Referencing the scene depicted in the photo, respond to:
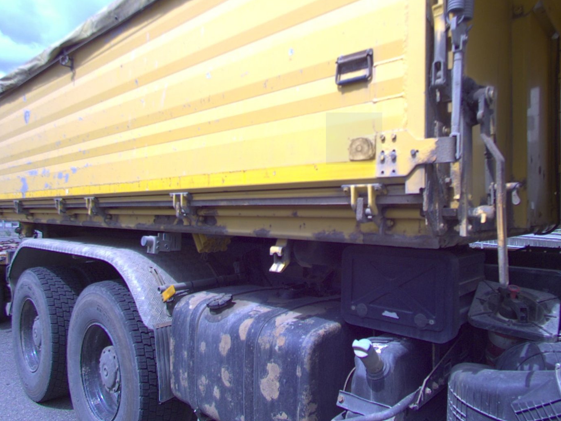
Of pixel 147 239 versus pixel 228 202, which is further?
pixel 147 239

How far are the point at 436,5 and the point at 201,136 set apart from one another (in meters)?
1.22

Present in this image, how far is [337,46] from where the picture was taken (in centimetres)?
126

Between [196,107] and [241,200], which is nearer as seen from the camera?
[241,200]

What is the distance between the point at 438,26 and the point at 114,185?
6.51 feet

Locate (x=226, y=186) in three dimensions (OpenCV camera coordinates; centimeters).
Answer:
(-21, -9, 162)

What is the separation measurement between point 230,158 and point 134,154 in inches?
16.4

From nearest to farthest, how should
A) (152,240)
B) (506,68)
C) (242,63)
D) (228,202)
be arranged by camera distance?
1. (506,68)
2. (242,63)
3. (228,202)
4. (152,240)

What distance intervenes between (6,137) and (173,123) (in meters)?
2.35

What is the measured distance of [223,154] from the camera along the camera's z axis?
1.93 meters

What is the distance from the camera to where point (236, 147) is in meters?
1.61

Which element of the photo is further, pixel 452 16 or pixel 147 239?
pixel 147 239

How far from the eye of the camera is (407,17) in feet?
3.46

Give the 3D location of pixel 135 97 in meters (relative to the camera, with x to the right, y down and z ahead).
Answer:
(-0.62, -0.47, 1.78)

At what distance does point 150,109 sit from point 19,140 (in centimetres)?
225

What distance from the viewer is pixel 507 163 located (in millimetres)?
1190

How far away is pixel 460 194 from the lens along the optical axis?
3.37 ft

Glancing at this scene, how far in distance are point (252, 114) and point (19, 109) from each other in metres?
2.46

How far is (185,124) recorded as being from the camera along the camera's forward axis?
1979 millimetres

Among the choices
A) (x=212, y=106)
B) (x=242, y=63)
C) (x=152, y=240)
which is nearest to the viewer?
(x=242, y=63)

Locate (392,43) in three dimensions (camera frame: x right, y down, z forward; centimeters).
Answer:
(31, -45, 113)

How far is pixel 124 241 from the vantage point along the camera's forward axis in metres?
2.78

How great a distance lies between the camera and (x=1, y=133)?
3.63 metres
